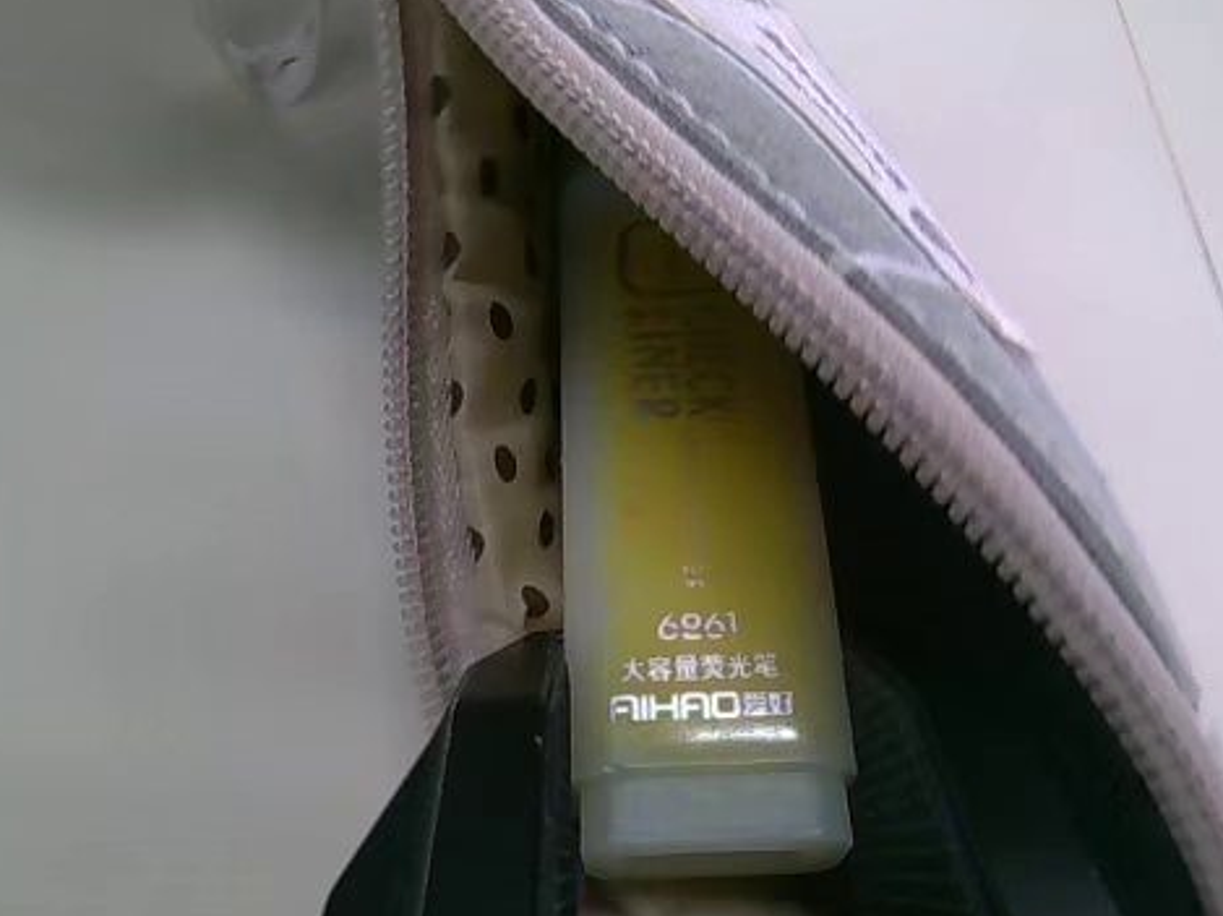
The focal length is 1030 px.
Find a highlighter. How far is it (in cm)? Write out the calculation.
Pixel: (689, 572)
Edge pixels: (564, 527), (819, 513)
Apparent span = sqrt((819 - 564)^2 + (527 - 513)^2) = 255 px
Real span: about 2.2 cm
Depth = focal length * real span / apparent span = 1030 * 2.2 / 255 = 8.9 cm
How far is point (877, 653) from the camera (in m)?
0.081
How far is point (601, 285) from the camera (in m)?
0.100
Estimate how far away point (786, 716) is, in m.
0.081
